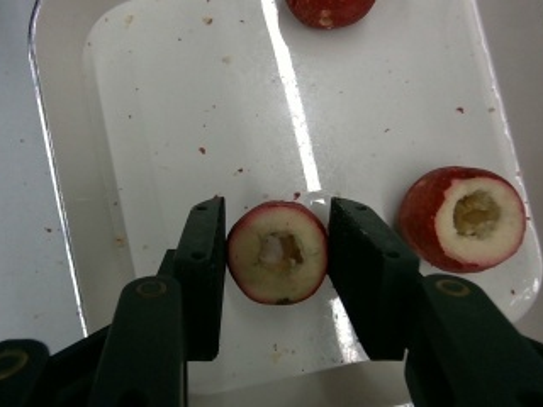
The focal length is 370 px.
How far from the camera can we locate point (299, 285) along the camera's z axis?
85 mm

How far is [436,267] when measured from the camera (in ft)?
0.361

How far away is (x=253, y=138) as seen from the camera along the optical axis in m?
0.120

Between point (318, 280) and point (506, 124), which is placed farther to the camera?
point (506, 124)

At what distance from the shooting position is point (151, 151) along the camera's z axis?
0.119m

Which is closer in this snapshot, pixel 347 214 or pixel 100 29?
pixel 347 214

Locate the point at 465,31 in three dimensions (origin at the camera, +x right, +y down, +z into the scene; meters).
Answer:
(0.064, -0.057, 0.126)

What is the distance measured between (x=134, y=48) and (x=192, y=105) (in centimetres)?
2.8

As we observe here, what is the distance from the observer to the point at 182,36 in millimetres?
121

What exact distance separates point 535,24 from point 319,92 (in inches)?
2.54

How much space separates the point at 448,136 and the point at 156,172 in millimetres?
96

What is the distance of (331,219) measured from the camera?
96 mm

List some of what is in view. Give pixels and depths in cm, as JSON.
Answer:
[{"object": "cored red fruit", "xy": [277, 251], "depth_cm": 8.8}]

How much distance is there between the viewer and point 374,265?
7.4 cm

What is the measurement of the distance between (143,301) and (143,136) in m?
0.072

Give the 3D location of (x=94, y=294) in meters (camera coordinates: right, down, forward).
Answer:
(-0.059, 0.030, 0.118)

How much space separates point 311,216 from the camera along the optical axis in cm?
8.6
